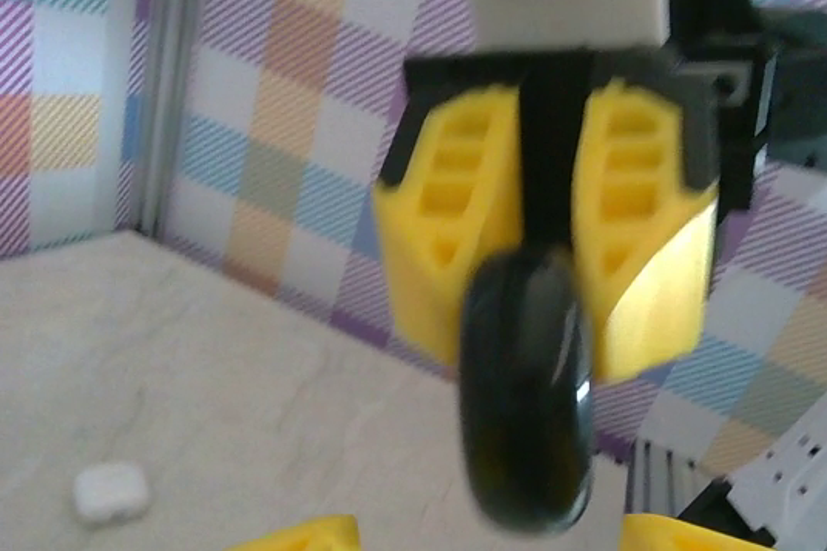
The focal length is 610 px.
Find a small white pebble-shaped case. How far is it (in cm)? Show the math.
Location: (111, 493)
Endpoints: (108, 464), (114, 522)
Size in pixels = √((114 − 108)² + (522 − 464)²) = 58 px
True size ≈ 4.2 cm
Depth = focal length × true size ÷ size in pixels = 610 × 4.2 ÷ 58 = 44.2 cm
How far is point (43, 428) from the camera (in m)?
0.468
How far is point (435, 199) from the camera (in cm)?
12.1
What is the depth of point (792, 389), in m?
0.718
